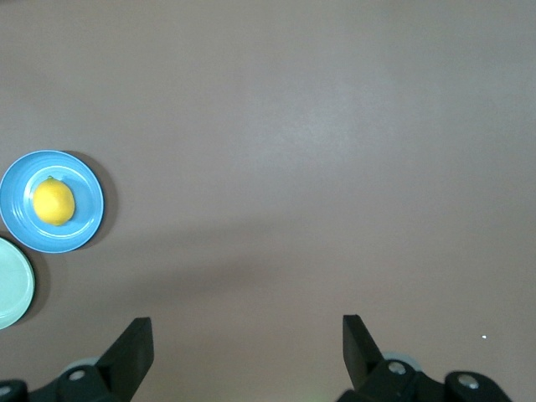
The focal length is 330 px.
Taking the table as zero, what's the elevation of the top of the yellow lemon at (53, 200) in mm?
It reaches 63 millimeters.

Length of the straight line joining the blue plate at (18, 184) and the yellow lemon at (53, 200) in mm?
107 millimeters or so.

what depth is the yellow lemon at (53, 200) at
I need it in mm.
The yellow lemon at (53, 200) sits about 578 millimeters away.

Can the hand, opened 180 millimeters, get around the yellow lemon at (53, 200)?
Yes.

